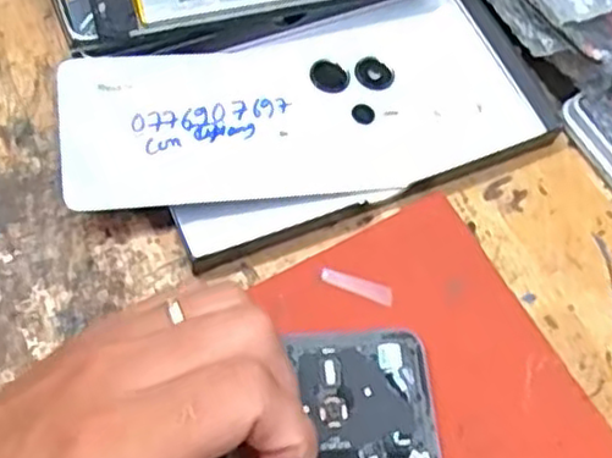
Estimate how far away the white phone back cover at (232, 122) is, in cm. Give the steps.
Edge pixels: (59, 166), (396, 141)
Real size ≈ 15.0 cm
Size in the image = sqrt((396 - 59)^2 + (166 - 141)^2) = 338 px
Focal length ≈ 810 px
Depth = focal length * real size / size in the image = 810 * 15.0 / 338 = 35.9 cm
